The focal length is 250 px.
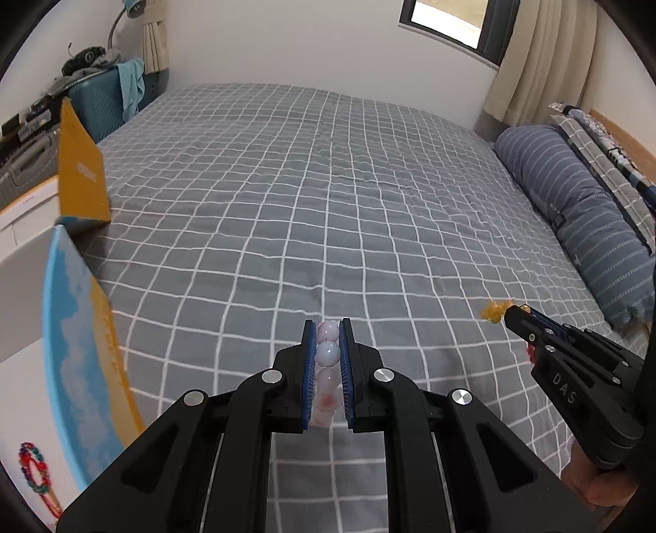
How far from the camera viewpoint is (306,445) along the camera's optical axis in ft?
0.555

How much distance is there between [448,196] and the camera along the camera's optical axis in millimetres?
529

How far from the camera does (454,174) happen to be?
63.3 centimetres

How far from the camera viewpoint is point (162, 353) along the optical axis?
0.190 meters

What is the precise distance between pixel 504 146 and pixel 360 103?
0.620 meters

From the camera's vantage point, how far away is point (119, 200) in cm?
32.5

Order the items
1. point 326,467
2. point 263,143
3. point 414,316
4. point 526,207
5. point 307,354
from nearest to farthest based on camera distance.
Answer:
point 307,354 → point 326,467 → point 414,316 → point 263,143 → point 526,207

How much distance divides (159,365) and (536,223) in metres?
0.937

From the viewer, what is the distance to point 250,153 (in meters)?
0.505

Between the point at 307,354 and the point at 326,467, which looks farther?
the point at 326,467

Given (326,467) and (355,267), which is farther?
(355,267)

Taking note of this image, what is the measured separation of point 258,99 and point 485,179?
823mm

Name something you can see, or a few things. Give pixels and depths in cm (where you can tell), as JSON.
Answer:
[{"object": "grey checked bedspread", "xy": [328, 205], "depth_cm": 40.0}, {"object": "multicoloured bracelet", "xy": [35, 472]}]

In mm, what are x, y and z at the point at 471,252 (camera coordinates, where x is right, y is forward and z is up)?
(254, 390, 30)

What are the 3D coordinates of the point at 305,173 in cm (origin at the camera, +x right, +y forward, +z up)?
(-4.1, 46.9, 18.8)

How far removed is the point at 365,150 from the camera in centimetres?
60.2

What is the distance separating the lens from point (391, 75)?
785mm

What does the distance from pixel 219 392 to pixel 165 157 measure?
0.531 meters
